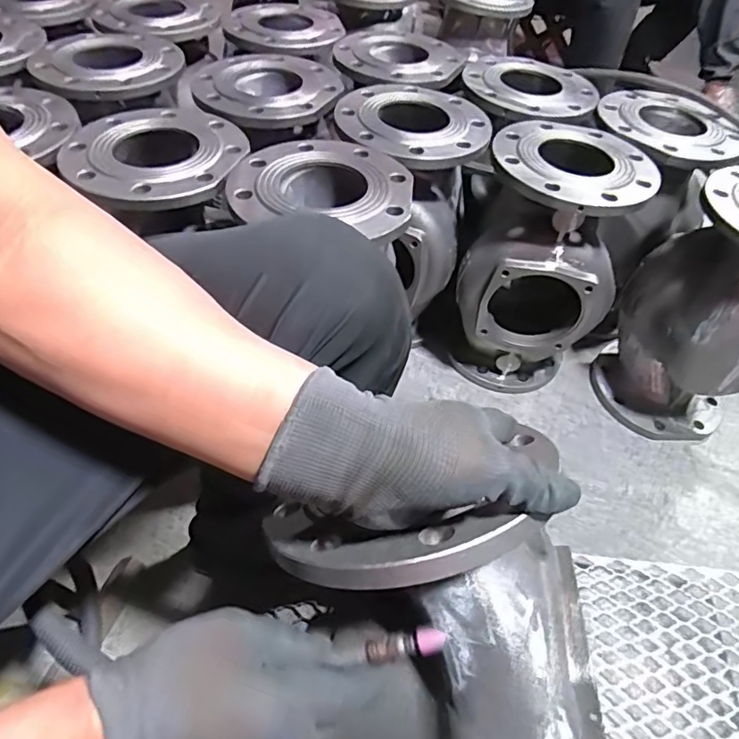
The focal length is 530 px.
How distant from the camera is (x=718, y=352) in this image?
708mm

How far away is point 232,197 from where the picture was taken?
0.584 m

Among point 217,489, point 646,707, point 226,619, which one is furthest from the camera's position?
point 646,707

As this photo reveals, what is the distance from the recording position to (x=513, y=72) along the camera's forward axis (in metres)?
0.852

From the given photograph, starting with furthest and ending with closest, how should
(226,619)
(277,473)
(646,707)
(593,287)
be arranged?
1. (593,287)
2. (646,707)
3. (226,619)
4. (277,473)

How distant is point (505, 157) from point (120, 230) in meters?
0.526

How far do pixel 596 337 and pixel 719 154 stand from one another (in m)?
0.367

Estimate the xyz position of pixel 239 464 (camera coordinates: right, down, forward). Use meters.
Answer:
(-0.069, 0.051, 0.282)

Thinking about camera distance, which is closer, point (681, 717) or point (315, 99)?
point (681, 717)

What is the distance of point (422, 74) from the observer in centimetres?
81.5

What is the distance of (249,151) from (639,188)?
0.479m

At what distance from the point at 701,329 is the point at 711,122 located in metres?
0.332

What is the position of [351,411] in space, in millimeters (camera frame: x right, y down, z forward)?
(-9, 21, 271)

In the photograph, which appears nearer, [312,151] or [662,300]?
[312,151]

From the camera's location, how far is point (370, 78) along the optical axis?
0.825 metres

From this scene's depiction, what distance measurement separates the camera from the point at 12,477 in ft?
1.044

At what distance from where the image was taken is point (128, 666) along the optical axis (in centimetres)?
28.3

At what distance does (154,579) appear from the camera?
0.640 metres

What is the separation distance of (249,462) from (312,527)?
89 mm

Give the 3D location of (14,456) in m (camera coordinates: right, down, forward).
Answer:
(-0.216, 0.053, 0.321)

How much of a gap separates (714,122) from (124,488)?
895 mm

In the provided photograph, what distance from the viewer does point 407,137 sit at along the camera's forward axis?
0.685 meters

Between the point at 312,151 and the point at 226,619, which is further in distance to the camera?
the point at 312,151
